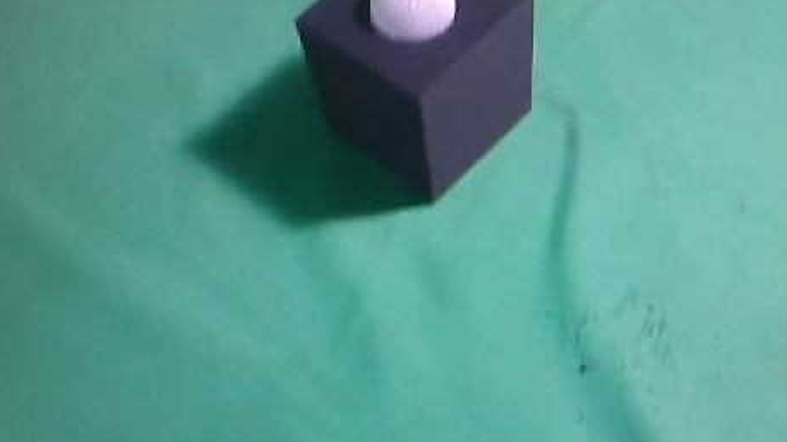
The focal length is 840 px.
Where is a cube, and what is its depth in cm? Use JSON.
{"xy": [439, 88], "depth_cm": 38.0}
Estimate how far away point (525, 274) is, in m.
0.421
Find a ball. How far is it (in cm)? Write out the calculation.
Pixel: (414, 2)
Edge pixels: (369, 5), (455, 5)
Size in the image = 455 - 369 = 86 px
Physical size ≈ 3.9 cm
Depth = focal length × physical size / size in the image = 840 × 3.9 / 86 = 38.1 cm
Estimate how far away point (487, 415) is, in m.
0.390
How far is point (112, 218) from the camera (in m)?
0.458
